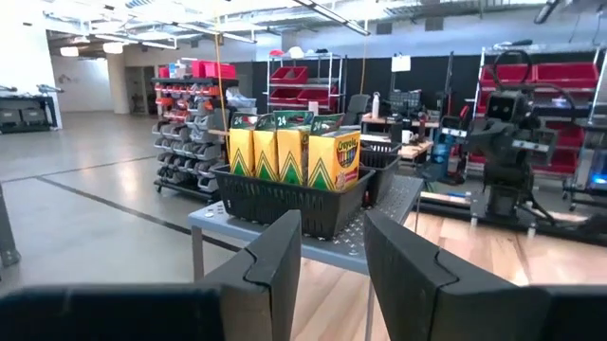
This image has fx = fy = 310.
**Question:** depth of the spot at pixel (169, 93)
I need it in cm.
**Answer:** 308.9 centimeters

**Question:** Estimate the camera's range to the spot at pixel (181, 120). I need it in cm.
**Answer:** 313.1 centimeters

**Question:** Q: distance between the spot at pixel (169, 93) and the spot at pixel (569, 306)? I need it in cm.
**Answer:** 346.5 centimeters

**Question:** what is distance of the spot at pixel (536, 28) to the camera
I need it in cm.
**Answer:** 378.9 centimeters

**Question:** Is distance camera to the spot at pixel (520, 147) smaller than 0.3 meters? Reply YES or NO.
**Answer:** NO

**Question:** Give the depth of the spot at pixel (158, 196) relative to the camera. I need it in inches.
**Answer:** 129.5 inches

